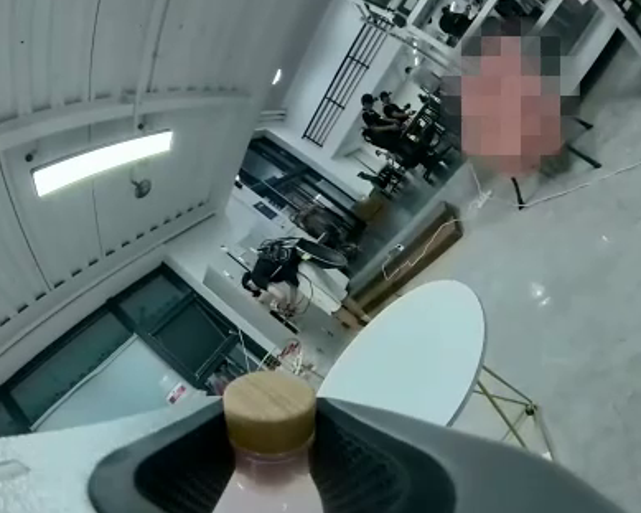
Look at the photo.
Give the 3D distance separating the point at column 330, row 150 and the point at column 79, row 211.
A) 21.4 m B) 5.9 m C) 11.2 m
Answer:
B
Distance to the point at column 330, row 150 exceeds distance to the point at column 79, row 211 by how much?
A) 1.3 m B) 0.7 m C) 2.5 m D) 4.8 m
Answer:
D
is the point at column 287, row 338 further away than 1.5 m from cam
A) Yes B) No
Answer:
A
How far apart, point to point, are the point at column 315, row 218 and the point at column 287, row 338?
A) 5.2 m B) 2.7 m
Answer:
B
